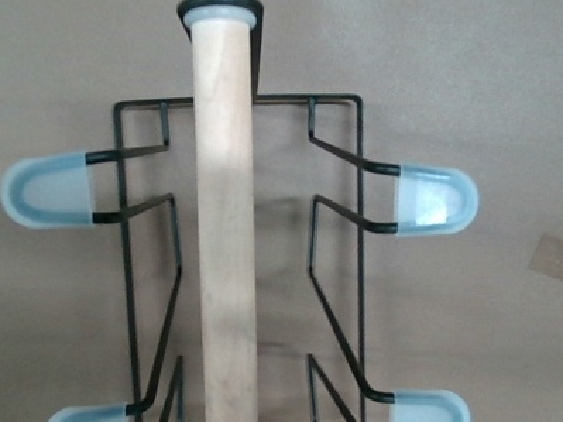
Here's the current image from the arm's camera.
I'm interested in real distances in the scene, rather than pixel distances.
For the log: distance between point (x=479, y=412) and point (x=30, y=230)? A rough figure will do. 12 inches
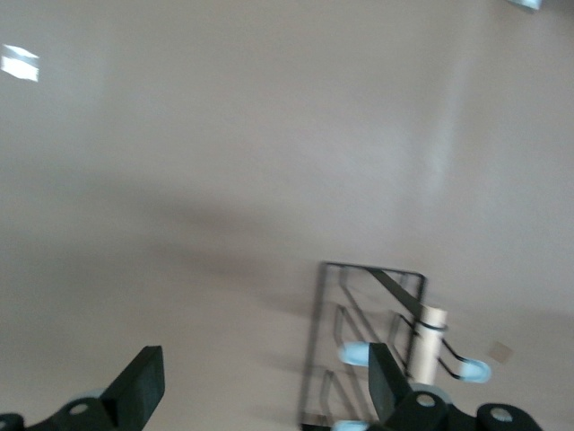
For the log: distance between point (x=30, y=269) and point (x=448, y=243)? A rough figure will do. 21 inches
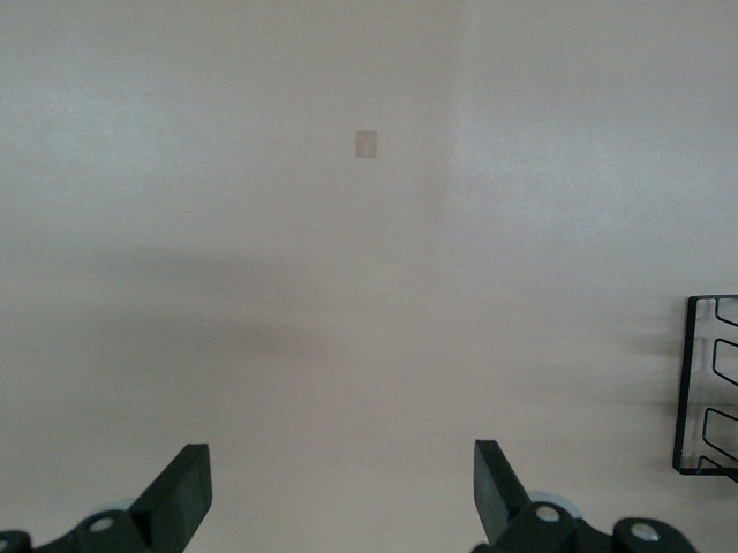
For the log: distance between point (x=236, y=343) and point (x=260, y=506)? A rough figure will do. 9 inches
